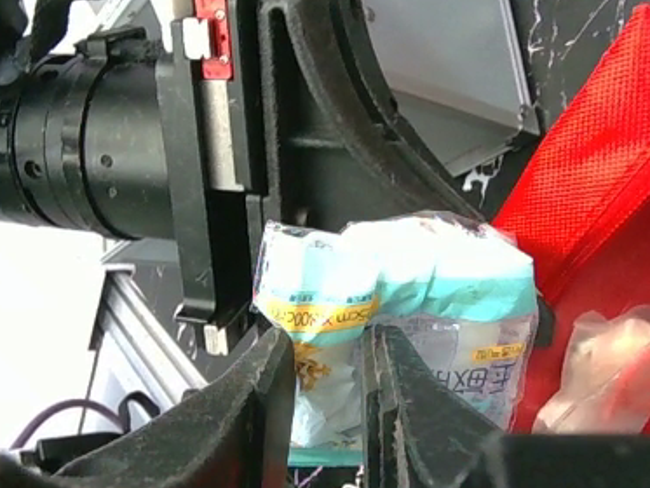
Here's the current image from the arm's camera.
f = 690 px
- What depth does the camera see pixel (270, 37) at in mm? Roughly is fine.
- 168 mm
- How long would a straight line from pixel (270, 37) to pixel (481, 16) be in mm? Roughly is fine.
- 186 mm
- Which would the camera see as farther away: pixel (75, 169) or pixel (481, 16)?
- Pixel (481, 16)
